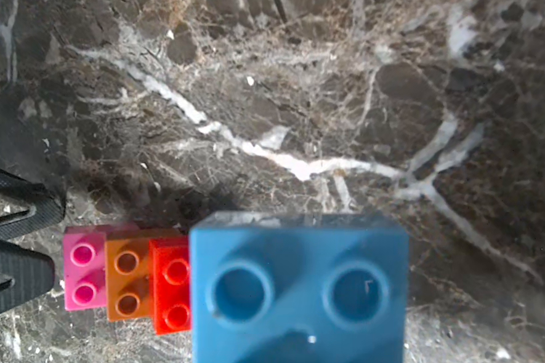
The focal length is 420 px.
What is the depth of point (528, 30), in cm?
12.9
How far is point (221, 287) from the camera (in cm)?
6.8
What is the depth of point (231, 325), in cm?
6.6
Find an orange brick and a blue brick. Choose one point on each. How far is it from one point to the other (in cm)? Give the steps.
Orange brick: pixel (129, 256), depth ≈ 17.0 cm
Blue brick: pixel (297, 282), depth ≈ 6.8 cm
Gap across the image ≈ 6.7 cm
Depth gap = 17.0 - 6.8 = 10.2 cm
Total distance = √(gap across the image² + depth gap²) = √(6.7² + 10.2²) = 12.2 cm
